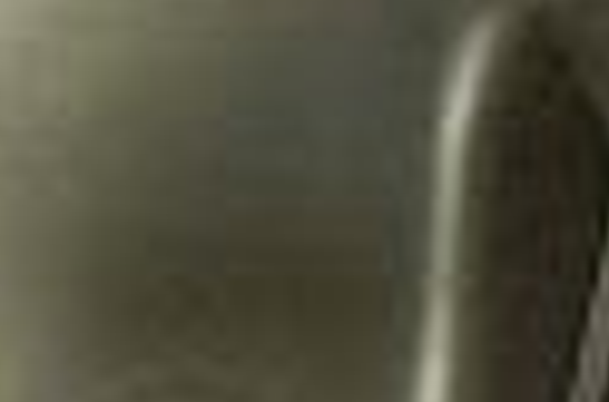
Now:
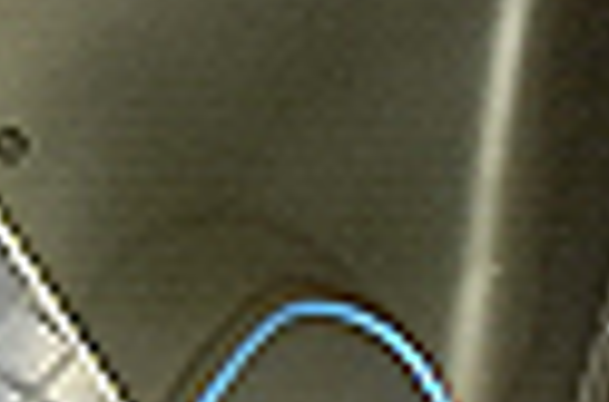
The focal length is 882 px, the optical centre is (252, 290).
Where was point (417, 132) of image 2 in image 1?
[362, 300]
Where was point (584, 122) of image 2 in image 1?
[523, 290]
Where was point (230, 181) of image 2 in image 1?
[178, 358]
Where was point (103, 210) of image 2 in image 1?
[51, 394]
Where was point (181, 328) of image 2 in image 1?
out of view
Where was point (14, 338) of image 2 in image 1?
out of view
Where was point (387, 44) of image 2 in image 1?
[329, 219]
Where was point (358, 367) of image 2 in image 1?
out of view
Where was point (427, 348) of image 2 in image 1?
out of view
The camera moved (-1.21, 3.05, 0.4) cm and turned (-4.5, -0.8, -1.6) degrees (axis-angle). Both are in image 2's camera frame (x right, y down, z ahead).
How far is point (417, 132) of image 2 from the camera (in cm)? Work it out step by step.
Same point in image 1: (362, 300)
Lens distortion: small
Without the rotation = (362, 300) rotated by (4.5, 0.8, 1.6) degrees = (375, 234)
Disparity in y = 234 − 132 = 102 px
Pixels from centre = 234 − 290 = -56 px
Depth = (focal length × move down − pixels from centre × move ahead) ÷ disparity = (882 × 3.05 − (-56) × 0.4) ÷ 102 = (2690.1 − (-22.4)) ÷ 102 = 2712.5 ÷ 102 = 26.6 cm
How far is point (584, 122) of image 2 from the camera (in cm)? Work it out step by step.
Same point in image 1: (523, 290)
Lens distortion: small
Without the rotation = (523, 290) rotated by (4.5, 0.8, 1.6) degrees = (538, 228)
Disparity in y = 228 − 122 = 106 px
Pixels from centre = 228 − 290 = -62 px
Depth = (focal length × move down − pixels from centre × move ahead) ÷ disparity = (882 × 3.05 − (-62) × 0.4) ÷ 106 = (2690.1 − (-24.8)) ÷ 106 = 2714.9 ÷ 106 = 25.6 cm
